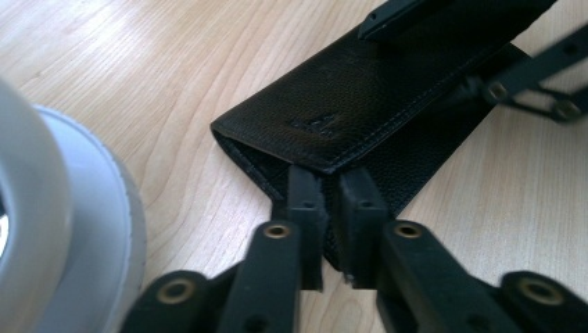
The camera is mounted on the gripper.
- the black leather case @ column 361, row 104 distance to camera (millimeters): 118
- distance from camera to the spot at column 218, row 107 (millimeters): 176
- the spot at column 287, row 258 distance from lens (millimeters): 62
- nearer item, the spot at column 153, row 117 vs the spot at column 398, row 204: spot at column 398, row 204
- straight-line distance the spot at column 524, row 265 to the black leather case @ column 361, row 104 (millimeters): 120
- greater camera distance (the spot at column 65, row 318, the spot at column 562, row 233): spot at column 562, row 233
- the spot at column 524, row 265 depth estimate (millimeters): 149
